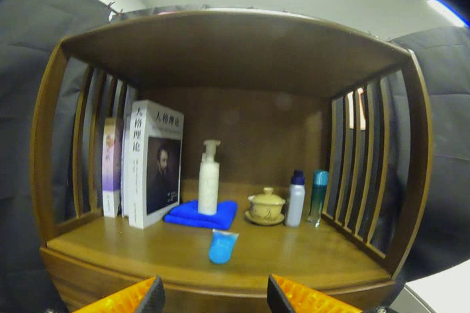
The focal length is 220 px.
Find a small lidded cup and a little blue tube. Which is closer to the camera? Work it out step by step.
Small lidded cup: at (267, 206), depth ≈ 42.0 cm
Little blue tube: at (221, 247), depth ≈ 27.8 cm
Comparison: 27.8 < 42.0
Closer: little blue tube
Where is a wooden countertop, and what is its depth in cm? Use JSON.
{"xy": [308, 259], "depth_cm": 28.5}
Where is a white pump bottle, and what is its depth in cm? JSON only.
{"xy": [208, 179], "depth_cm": 44.4}
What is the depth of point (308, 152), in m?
0.513
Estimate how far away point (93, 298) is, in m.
0.245
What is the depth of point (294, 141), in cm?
51.3
